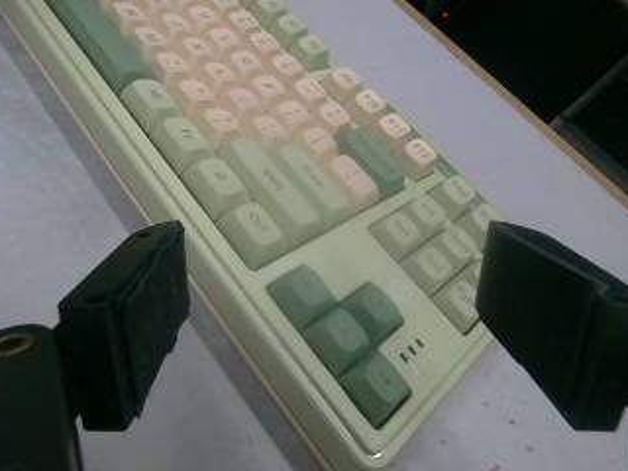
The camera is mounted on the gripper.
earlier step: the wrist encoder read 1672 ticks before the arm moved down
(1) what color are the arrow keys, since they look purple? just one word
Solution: green
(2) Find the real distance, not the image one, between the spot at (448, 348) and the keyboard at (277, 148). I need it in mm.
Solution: 106 millimeters
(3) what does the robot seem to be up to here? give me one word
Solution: pressing
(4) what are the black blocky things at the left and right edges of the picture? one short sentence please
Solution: they're the two jaws of the gripper.
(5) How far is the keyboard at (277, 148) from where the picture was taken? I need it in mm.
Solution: 184 millimeters
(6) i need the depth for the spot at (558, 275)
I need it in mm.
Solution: 79 millimeters
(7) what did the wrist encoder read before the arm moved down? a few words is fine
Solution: it read 1672 ticks
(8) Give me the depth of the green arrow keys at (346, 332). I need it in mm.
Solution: 139 millimeters
